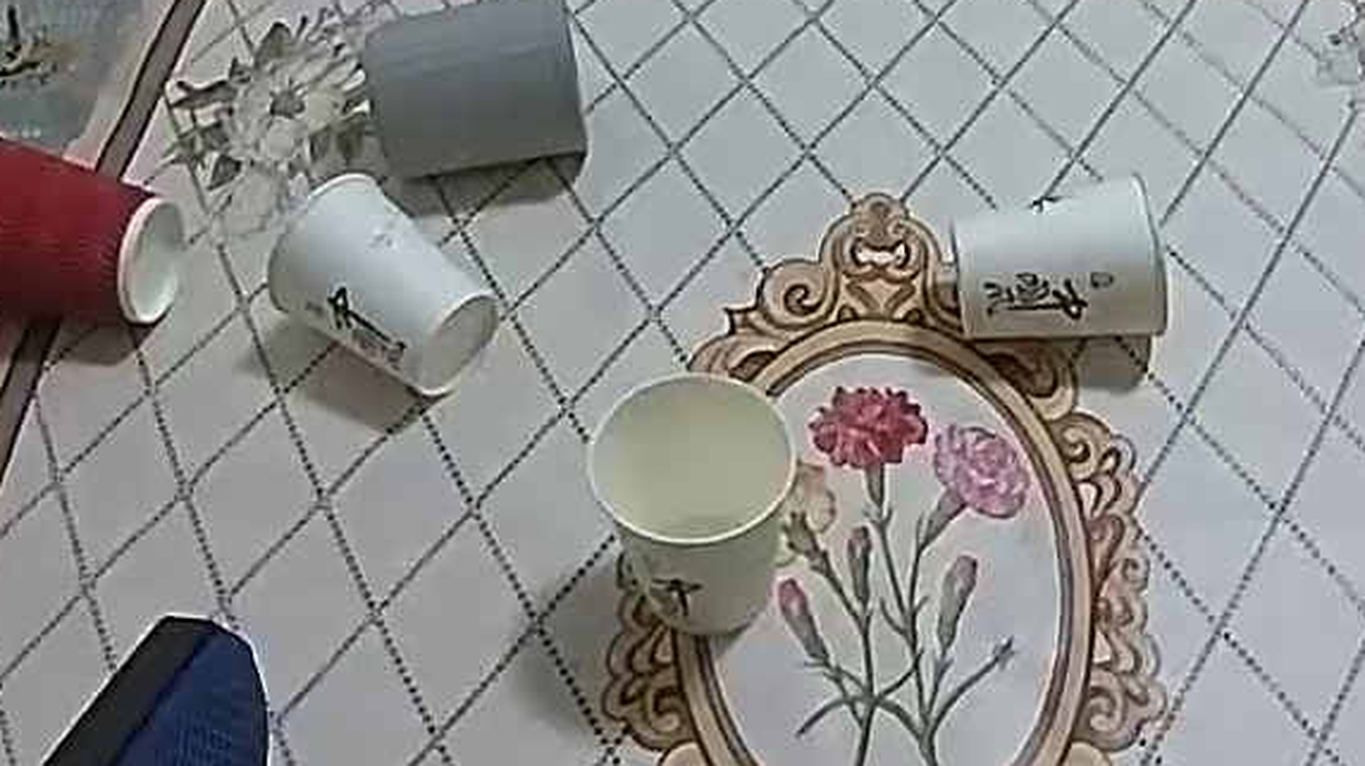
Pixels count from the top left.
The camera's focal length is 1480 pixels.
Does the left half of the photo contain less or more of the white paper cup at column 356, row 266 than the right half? more
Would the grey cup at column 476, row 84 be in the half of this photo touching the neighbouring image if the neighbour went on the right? no
